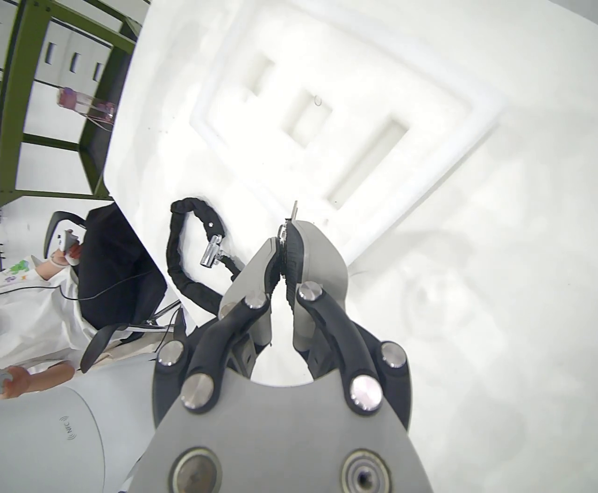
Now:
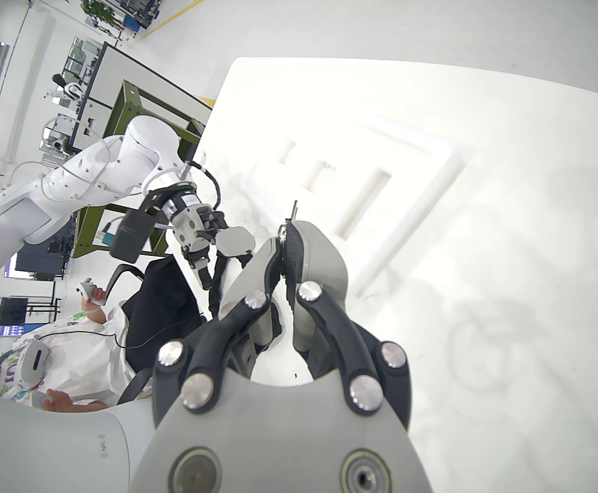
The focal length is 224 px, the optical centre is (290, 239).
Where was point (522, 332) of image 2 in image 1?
[519, 326]
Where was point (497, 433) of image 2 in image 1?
[473, 411]
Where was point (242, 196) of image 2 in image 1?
[195, 133]
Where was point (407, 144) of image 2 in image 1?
[436, 85]
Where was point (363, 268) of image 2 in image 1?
[358, 243]
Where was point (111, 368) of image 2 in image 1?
[67, 326]
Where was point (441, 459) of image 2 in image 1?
[415, 426]
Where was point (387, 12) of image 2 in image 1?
out of view
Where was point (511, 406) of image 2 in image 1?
[492, 390]
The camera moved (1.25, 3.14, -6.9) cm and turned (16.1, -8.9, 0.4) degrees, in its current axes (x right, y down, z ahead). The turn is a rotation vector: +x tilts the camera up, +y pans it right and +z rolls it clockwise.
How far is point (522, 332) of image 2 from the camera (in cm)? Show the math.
In image 1: (519, 326)
Lens distortion: too large to triangulate
Depth by eye ≈ 18.7 cm
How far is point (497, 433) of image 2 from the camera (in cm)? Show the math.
In image 1: (473, 411)
Lens distortion: too large to triangulate
Depth by eye ≈ 18.6 cm
